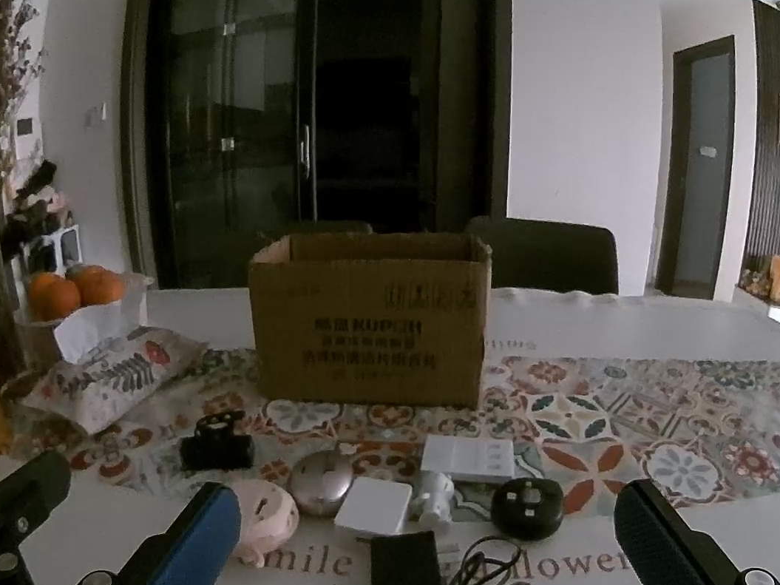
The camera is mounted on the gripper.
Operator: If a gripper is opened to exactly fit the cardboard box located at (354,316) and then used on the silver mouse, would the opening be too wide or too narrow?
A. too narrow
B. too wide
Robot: B.
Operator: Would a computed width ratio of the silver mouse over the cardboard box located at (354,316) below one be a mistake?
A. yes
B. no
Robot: B.
